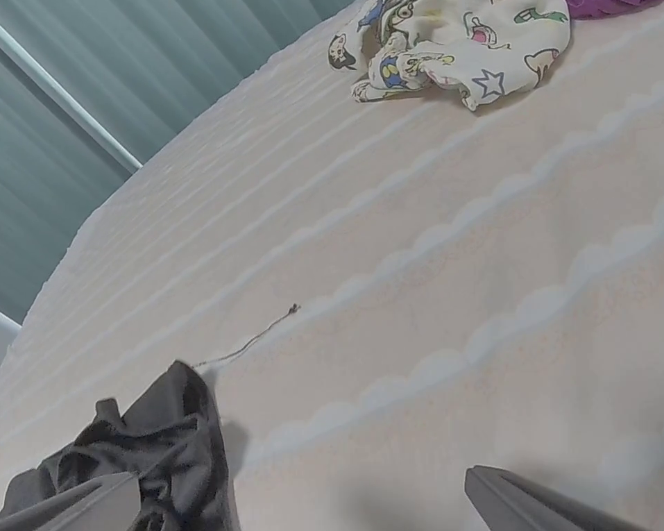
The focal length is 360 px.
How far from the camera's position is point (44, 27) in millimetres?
1075

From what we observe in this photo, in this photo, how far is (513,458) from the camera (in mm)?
116

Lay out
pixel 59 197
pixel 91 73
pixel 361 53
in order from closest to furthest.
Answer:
1. pixel 361 53
2. pixel 91 73
3. pixel 59 197

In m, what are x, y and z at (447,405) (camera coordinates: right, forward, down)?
(0.050, 0.144, 0.058)

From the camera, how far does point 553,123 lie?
21.7cm

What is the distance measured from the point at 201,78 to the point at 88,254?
977 mm

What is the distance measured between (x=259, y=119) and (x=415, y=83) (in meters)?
0.386

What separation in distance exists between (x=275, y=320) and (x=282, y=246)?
0.076 meters

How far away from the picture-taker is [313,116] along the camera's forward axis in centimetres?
46.8

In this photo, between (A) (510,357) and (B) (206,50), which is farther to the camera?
(B) (206,50)

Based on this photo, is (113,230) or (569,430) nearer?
(569,430)

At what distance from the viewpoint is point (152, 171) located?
994mm

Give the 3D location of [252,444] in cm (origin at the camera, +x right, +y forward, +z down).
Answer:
(-4.3, 18.0, 9.8)

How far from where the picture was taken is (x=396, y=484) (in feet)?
0.430

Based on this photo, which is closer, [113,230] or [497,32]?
[497,32]

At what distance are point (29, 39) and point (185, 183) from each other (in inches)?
53.84

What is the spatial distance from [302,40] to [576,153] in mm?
1052

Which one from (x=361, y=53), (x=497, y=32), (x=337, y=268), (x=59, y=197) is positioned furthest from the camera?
(x=59, y=197)

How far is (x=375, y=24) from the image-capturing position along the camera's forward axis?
0.362 meters

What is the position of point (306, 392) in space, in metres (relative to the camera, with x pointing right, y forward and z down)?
(-0.013, 0.187, 0.069)

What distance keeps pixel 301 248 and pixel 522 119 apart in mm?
190

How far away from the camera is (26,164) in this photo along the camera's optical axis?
139.4cm

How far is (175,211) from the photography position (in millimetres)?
554
